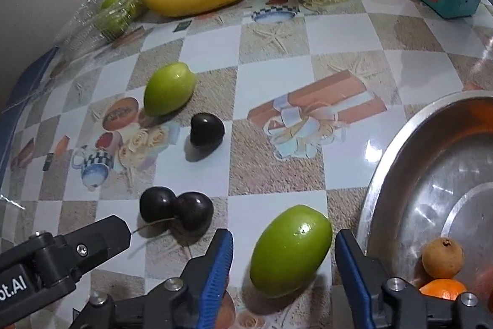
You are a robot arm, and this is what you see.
Which horizontal direction in the frame leads the steel bowl at [473, 169] to the green fruit at [293, 245]? -> Left
To put the green fruit at [293, 245] where the small brown fruit at [441, 255] is, should it go right or left in the photo? -> Right
is the green fruit at [293, 245] down or up from the steel bowl at [473, 169] in the photo? one word answer -> Down
Does the green fruit at [293, 245] measure narrower than 2cm? Answer yes or no. -> No
To get to the small brown fruit at [441, 255], does the steel bowl at [473, 169] need to travel up or down in the frame? -> Down
